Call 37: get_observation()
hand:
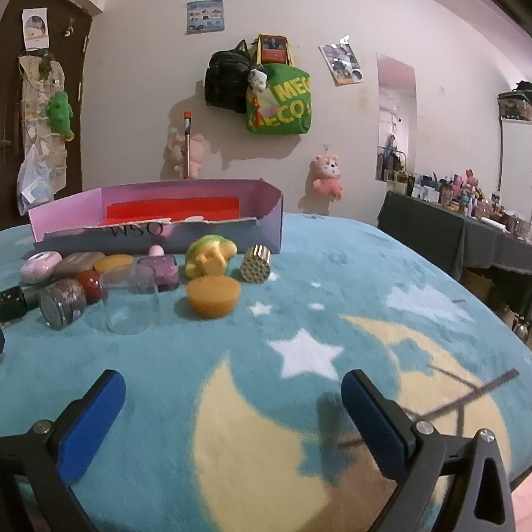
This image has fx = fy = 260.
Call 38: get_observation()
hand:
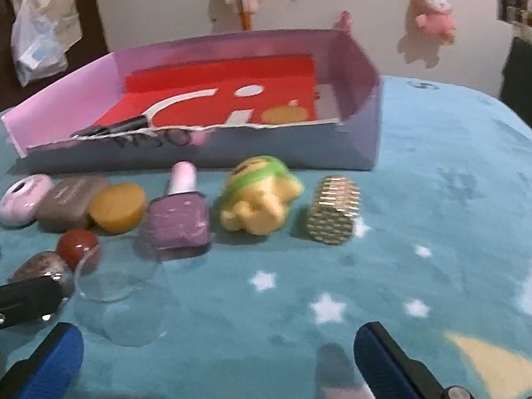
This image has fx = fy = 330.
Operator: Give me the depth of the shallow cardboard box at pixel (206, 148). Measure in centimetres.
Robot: 22.2 centimetres
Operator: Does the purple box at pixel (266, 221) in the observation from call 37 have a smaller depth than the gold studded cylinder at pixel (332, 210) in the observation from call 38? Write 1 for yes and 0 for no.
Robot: 0
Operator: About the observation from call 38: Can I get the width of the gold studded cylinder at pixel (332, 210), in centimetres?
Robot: 2.5 centimetres
